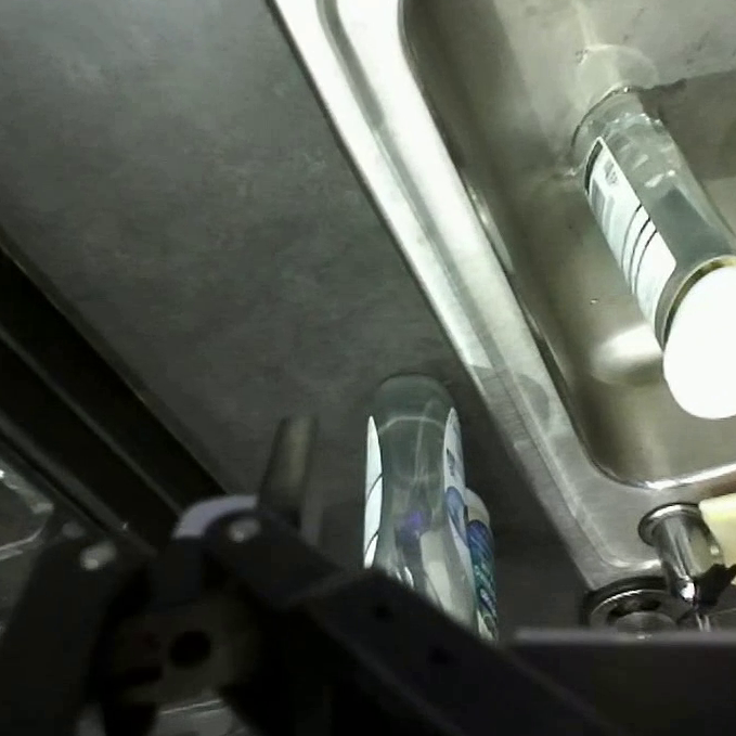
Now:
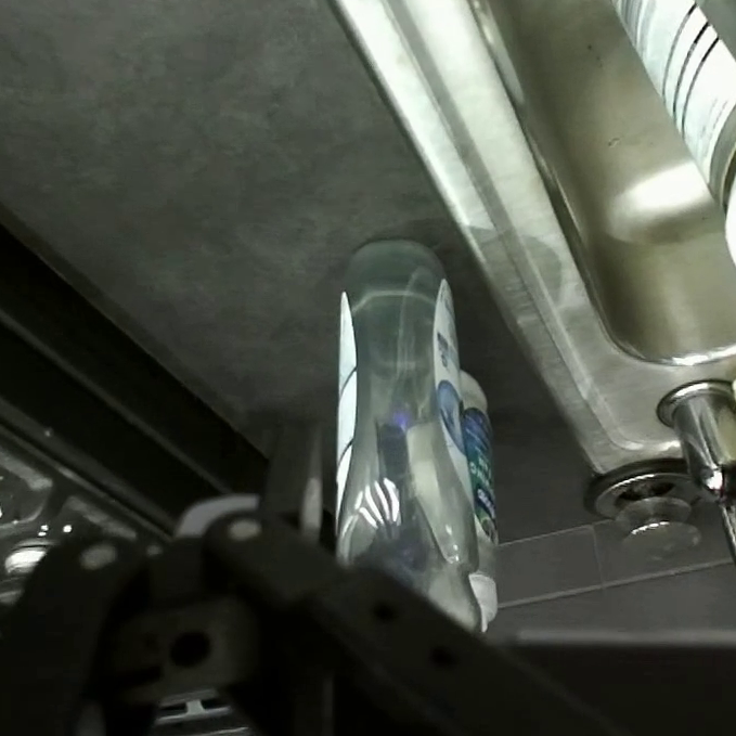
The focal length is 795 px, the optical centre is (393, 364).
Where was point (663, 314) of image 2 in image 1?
[638, 444]
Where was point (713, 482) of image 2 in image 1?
[687, 592]
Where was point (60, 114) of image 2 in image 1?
[161, 274]
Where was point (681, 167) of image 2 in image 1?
[646, 324]
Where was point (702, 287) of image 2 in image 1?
[669, 421]
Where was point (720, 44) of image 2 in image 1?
[657, 235]
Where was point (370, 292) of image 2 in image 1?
[393, 416]
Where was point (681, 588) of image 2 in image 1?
hidden
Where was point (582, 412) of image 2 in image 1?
[573, 530]
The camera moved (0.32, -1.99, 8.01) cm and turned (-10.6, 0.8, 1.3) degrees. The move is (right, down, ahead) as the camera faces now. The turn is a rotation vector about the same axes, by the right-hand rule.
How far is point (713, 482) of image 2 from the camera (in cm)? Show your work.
Match in image 1: (687, 592)
Lens distortion: small
With the camera's turn undone = (687, 592) rotated by (10.6, -0.8, -1.3) degrees = (668, 432)
Shift in y = 432 - 482 = -50 px
Pixels from centre = 432 - 364 = 68 px
Depth = (focal length * move down - pixels from centre * move ahead) / shift = (795 * (-1.99) - 68 * 8.01) / (-50) = (-1582.05 - 544.68) / (-50) = -2126.73 / (-50) = 42.5 cm
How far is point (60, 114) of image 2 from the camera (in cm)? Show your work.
Match in image 1: (161, 274)
Lens distortion: small
With the camera's turn undone = (161, 274) rotated by (10.6, -0.8, -1.3) degrees = (136, 125)
Shift in x = 136 - 60 = 76 px
Pixels from centre = 136 - 393 = -257 px
Depth = (focal length * move right - pixels from centre * move ahead) / shift = (795 * 0.32 - (-257) * 8.01) / 76 = (254.4 - (-2058.57)) / 76 = 2312.97 / 76 = 30.4 cm
